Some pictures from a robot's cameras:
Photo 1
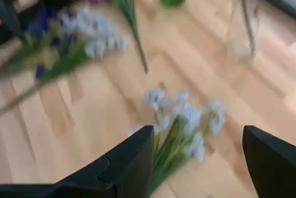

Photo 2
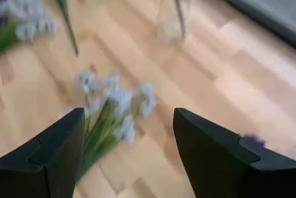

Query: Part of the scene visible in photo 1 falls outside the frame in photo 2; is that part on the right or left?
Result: left
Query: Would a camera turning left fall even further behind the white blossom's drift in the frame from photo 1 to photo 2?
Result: no
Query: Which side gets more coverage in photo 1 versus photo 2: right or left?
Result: left
